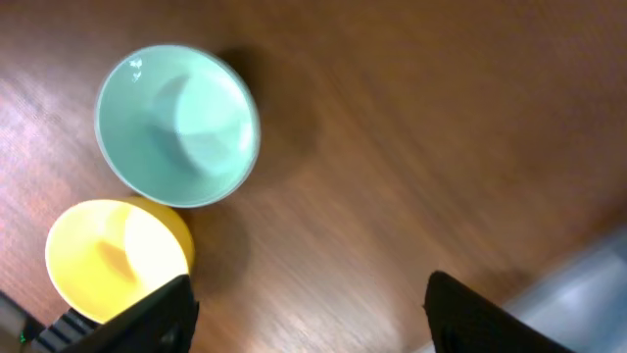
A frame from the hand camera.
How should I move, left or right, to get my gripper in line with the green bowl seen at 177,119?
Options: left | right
left
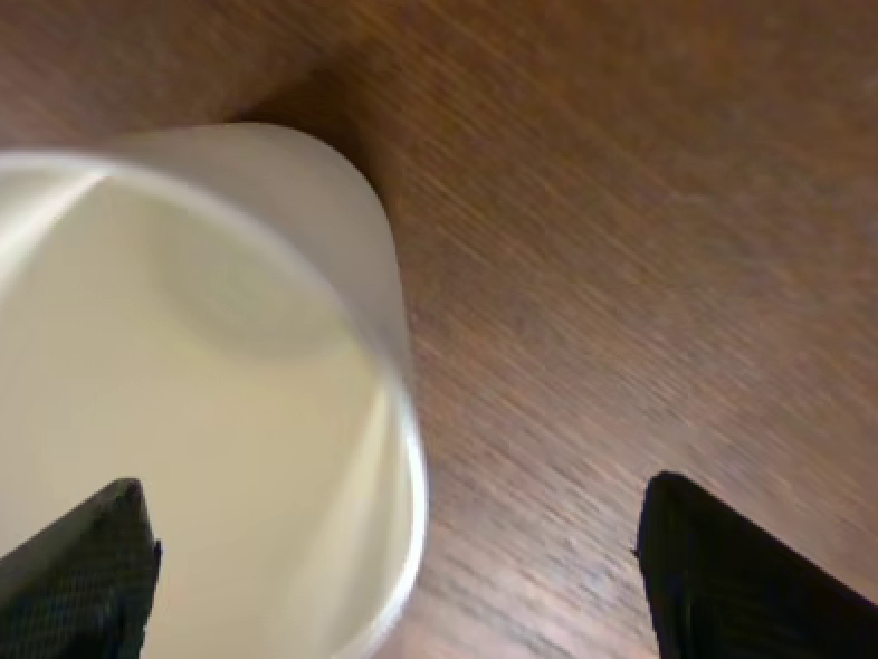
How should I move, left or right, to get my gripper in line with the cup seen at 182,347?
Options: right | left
left
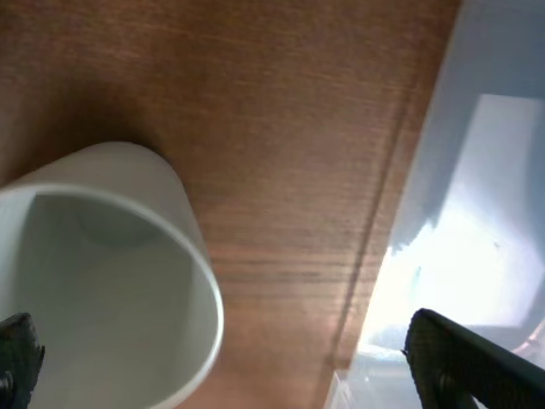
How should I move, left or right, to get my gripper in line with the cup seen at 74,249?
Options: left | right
left
